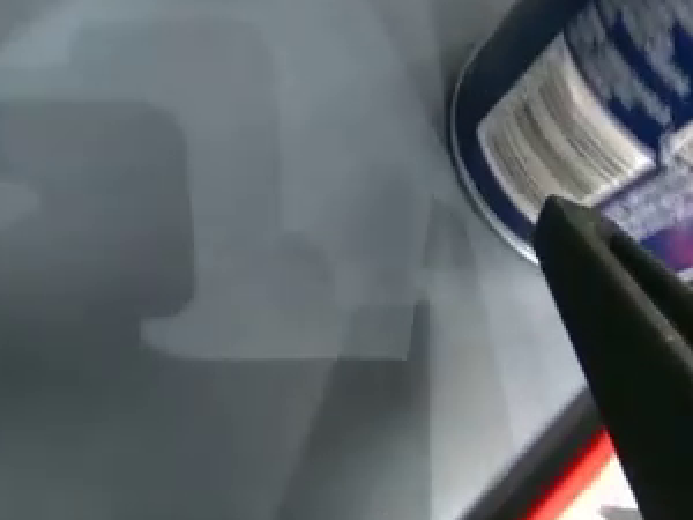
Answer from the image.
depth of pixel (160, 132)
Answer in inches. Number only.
6.2
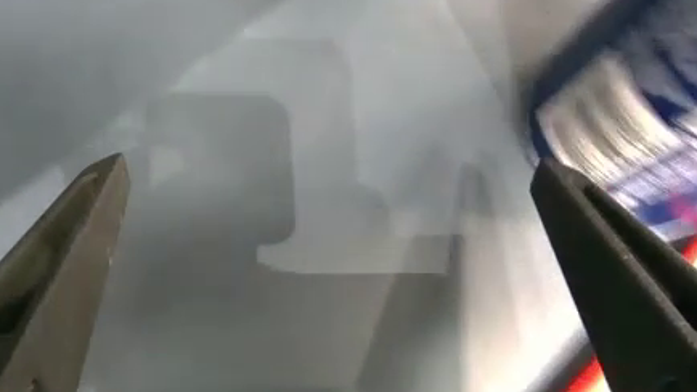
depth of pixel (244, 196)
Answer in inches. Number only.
6.1
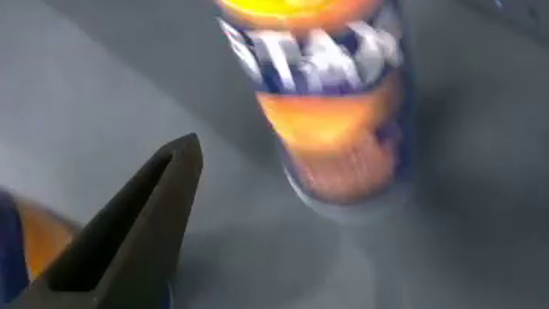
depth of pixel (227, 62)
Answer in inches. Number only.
11.7
